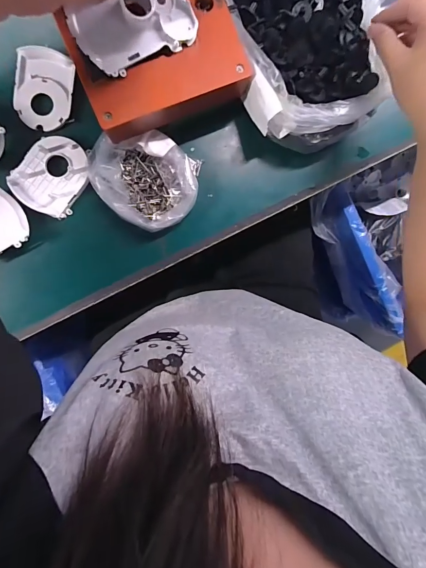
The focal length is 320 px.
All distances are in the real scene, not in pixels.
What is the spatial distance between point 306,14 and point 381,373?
343 mm

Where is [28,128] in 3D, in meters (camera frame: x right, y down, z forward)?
(-0.197, -0.168, 0.335)

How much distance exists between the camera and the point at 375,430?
22.5 centimetres

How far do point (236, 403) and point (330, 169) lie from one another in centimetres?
29.4

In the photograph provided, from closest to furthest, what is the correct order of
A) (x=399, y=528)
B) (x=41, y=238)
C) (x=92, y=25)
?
1. (x=399, y=528)
2. (x=92, y=25)
3. (x=41, y=238)

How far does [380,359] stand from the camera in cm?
27.9

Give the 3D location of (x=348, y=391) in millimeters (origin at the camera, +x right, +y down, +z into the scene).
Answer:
(102, 79, 248)

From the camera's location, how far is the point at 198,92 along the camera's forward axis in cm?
29.4

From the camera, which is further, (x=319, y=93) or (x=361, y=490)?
(x=319, y=93)

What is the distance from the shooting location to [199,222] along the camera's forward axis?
0.37 metres

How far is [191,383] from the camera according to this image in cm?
26.0

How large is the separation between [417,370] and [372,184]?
1.972 feet

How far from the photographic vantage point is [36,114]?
331 millimetres

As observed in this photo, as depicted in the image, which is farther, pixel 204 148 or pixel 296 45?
pixel 204 148

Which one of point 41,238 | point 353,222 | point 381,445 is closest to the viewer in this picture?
point 381,445

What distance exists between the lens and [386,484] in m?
0.20

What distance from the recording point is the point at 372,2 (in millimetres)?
292

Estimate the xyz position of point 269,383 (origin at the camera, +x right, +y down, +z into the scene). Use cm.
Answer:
(4.7, 8.1, 27.4)

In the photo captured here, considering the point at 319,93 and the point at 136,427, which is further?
the point at 319,93

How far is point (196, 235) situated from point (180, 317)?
10.3 centimetres

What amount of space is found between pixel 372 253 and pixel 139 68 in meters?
0.47

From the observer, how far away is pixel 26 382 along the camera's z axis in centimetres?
24.5

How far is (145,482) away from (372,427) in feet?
0.49
